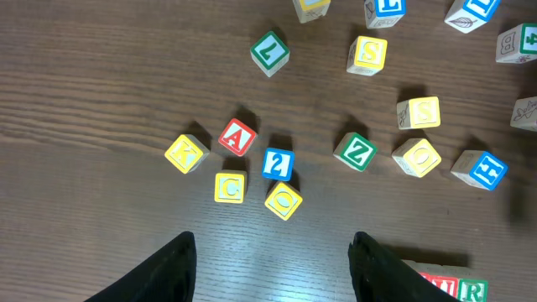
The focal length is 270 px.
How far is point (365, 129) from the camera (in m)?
0.305
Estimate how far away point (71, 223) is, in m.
0.316
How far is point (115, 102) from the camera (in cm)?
30.9
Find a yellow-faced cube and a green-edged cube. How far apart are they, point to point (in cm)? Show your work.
Yellow-faced cube: pixel (284, 200), depth: about 27.9 cm
Green-edged cube: pixel (472, 288), depth: about 27.9 cm
Difference across the image: about 21.7 cm
Depth difference = 27.9 - 27.9 = 0.0 cm
Distance = sqrt(difference across the image^2 + depth difference^2) = sqrt(21.7^2 + 0.0^2) = 21.7 cm
